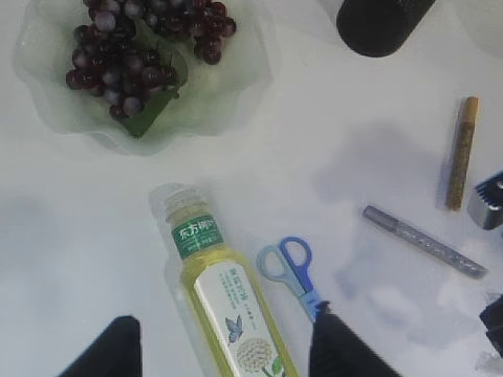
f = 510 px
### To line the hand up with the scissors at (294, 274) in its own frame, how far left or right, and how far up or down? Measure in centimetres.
Go 7 centimetres right and 15 centimetres down.

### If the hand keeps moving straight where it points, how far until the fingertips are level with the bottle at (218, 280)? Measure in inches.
That'd be 11 inches.

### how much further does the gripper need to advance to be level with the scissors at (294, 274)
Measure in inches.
Roughly 13 inches ahead of the tips.

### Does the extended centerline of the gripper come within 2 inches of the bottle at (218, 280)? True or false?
False.

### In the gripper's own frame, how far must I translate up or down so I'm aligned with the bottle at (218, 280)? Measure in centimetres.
Shift 13 centimetres down.

